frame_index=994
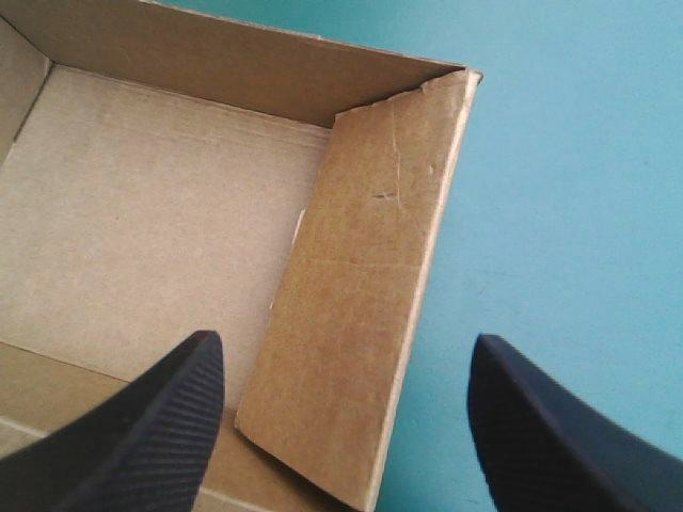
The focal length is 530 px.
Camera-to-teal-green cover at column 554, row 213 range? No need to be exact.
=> 32 cm
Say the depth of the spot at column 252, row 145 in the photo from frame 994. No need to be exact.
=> 34 cm
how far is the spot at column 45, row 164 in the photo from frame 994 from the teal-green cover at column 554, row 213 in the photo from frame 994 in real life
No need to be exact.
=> 32 cm
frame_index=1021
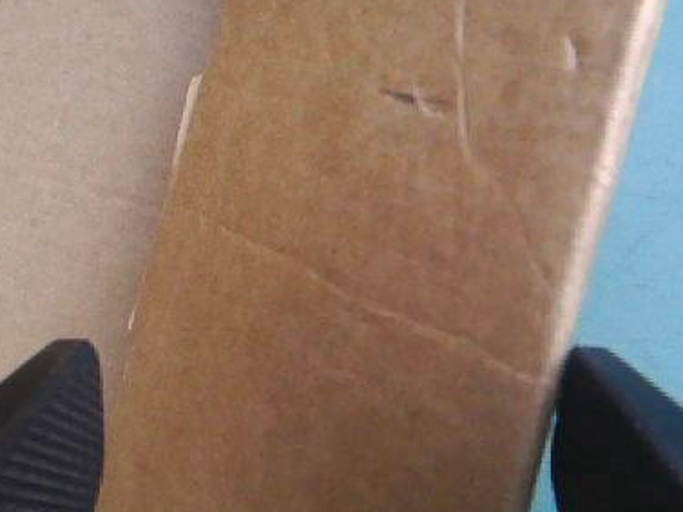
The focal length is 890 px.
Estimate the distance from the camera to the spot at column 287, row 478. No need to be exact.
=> 15 cm
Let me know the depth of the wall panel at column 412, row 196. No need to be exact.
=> 13 cm
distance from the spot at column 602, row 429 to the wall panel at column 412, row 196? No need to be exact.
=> 4 cm
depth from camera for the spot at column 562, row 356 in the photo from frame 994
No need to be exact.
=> 29 cm
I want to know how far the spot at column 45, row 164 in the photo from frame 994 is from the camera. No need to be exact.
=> 34 cm
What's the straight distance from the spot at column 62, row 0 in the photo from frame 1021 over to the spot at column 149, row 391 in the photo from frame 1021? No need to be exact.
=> 10 cm
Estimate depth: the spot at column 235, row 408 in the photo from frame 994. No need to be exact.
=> 30 cm
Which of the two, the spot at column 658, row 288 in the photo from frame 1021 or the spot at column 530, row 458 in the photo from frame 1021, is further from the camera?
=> the spot at column 658, row 288 in the photo from frame 1021
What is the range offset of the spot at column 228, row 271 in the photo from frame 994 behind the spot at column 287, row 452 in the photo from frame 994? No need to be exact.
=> 9 cm
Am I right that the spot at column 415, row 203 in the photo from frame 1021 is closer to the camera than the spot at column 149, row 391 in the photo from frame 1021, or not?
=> yes
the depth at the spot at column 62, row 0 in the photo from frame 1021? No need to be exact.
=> 21 cm
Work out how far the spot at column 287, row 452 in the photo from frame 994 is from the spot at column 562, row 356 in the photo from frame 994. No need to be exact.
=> 16 cm
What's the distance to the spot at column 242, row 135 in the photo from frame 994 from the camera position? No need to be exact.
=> 34 cm
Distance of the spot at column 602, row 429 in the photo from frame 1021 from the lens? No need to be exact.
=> 11 cm
